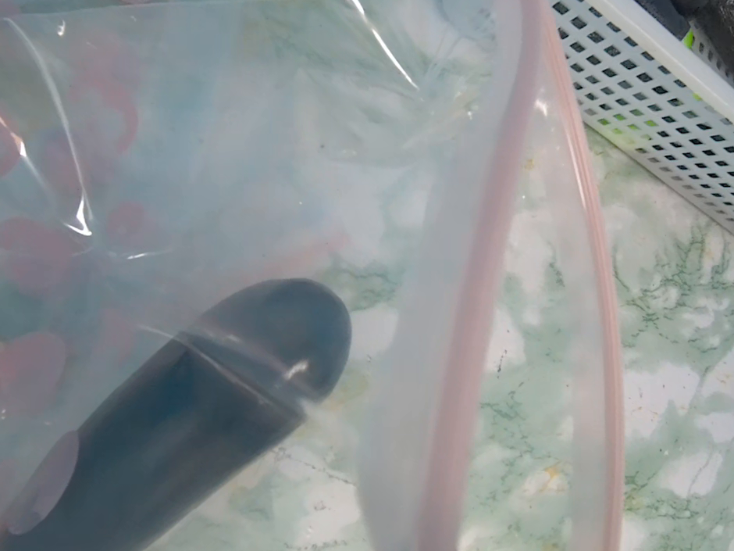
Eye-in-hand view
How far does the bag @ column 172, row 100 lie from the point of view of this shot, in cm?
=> 24.2 cm
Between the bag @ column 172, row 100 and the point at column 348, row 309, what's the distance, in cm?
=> 11.8 cm
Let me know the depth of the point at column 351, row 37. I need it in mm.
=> 275 mm
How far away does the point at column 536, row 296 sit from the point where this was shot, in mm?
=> 292 mm
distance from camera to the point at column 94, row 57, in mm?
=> 234 mm
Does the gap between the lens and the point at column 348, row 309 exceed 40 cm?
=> no
